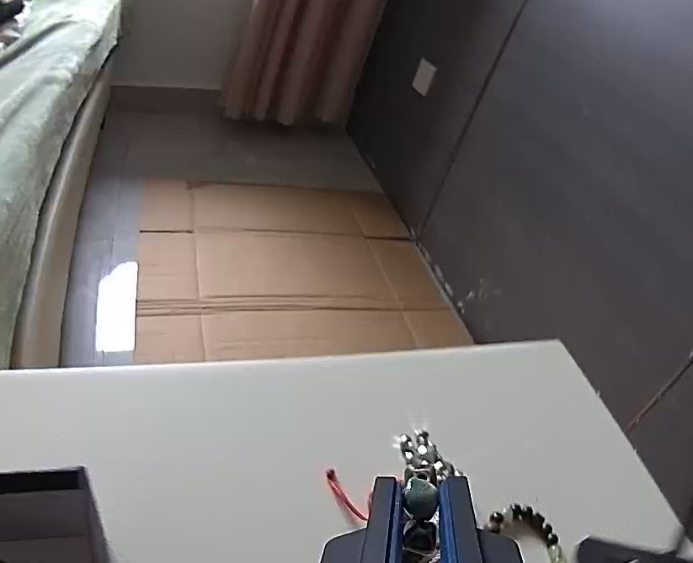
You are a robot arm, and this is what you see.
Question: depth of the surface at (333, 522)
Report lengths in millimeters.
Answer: 239 millimeters, roughly.

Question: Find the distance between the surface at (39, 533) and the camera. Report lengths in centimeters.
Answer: About 18.0 centimeters from the camera.

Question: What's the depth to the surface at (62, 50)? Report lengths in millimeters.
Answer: The surface at (62, 50) sits about 705 millimeters away.

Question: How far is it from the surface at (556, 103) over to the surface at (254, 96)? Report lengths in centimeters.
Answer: Looks like 97.0 centimeters.

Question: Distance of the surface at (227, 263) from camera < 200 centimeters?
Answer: yes

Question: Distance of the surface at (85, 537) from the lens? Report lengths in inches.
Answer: Roughly 7.6 inches from the viewpoint.

